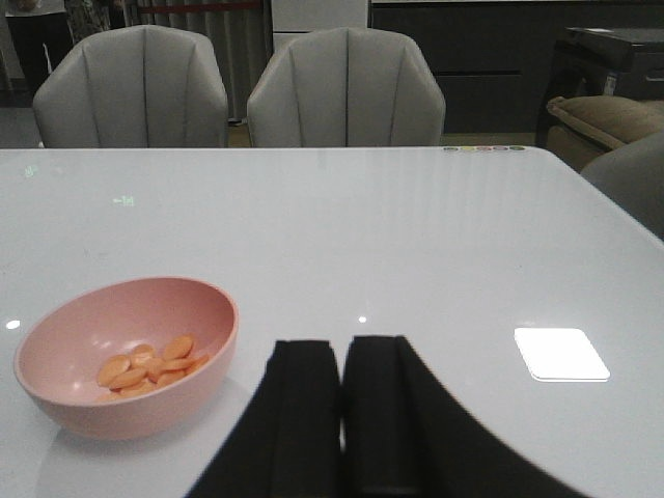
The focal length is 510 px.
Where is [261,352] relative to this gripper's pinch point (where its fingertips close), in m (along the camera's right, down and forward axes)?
(-0.054, 0.056, 0.272)

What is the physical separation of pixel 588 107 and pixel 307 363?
147.6 centimetres

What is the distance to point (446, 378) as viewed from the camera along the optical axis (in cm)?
36.4

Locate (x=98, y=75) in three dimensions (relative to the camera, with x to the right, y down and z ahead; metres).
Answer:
(-0.567, -0.396, 1.265)

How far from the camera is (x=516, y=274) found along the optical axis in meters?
0.492

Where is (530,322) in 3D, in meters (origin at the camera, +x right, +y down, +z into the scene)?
(0.166, 0.070, 0.423)

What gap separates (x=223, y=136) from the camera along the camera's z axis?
3.999 feet

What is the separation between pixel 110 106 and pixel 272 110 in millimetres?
427

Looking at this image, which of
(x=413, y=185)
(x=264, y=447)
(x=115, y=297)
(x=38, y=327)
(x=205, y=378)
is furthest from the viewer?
(x=413, y=185)

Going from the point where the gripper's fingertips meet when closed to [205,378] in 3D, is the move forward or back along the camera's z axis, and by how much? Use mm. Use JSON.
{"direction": "forward", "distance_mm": 171}

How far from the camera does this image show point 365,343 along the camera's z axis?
0.333 feet

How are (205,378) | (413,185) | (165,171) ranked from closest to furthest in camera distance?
(205,378)
(413,185)
(165,171)

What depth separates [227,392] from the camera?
0.350m

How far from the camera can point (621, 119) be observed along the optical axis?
1.221 m

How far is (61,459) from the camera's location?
1.002 feet

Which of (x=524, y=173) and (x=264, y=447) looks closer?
(x=264, y=447)

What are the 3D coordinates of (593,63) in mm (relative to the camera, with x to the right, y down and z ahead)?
(812, -530, 1580)

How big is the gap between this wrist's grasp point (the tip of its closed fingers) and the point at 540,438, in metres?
0.253

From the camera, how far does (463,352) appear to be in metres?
0.389

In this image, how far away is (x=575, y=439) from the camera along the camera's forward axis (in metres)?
0.314

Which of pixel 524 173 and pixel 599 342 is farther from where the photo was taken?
pixel 524 173

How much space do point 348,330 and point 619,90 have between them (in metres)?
1.391

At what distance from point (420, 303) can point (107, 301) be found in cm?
25.2

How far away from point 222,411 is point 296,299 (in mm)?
141

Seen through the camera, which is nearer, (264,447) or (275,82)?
(264,447)

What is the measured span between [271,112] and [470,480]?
3.850ft

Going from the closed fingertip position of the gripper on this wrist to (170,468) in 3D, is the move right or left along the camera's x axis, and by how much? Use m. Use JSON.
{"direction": "left", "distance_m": 0.095}
